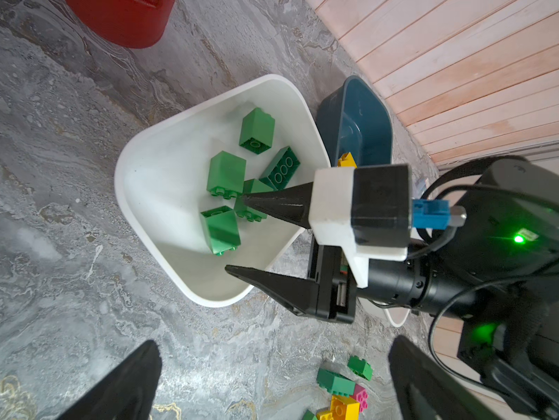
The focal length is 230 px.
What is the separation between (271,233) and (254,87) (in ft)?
0.527

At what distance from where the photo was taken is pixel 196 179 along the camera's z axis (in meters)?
0.270

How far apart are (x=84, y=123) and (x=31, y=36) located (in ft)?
0.227

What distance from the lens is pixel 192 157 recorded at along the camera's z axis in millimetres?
269

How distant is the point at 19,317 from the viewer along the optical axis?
0.570ft

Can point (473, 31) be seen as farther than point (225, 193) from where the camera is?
Yes

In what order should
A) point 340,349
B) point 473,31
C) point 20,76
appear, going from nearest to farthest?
point 20,76 < point 340,349 < point 473,31

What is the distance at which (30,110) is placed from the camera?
188mm

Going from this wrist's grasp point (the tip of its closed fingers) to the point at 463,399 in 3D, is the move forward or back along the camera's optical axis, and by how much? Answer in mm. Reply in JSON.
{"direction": "back", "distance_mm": 31}

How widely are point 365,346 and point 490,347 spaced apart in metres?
0.355

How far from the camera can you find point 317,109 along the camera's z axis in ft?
1.401

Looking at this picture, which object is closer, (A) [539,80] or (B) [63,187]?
(B) [63,187]

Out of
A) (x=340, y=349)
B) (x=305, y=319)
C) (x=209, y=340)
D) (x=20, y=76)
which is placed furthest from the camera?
(x=340, y=349)

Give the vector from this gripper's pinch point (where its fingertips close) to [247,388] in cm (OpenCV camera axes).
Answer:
(-3.9, 16.2, 20.4)

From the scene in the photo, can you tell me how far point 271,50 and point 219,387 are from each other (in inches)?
17.26

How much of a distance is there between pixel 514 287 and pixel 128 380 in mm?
223

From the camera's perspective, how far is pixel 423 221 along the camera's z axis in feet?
0.375

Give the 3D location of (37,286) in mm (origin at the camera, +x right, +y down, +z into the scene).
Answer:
(-196, 57, 182)

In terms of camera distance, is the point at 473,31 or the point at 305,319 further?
the point at 473,31

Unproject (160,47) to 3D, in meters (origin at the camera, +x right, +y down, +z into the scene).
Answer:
(-0.131, -0.166, 0.258)

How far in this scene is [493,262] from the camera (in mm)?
149

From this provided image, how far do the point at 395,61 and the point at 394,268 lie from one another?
0.542m

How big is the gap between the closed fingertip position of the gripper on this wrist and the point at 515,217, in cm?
14.5

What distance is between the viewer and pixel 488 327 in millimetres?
171

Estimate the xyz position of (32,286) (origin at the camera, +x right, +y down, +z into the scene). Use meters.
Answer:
(-0.198, 0.057, 0.180)

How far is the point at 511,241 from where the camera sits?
0.445 feet

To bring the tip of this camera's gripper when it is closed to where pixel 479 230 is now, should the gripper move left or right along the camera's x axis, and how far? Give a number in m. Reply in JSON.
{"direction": "right", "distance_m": 0.126}
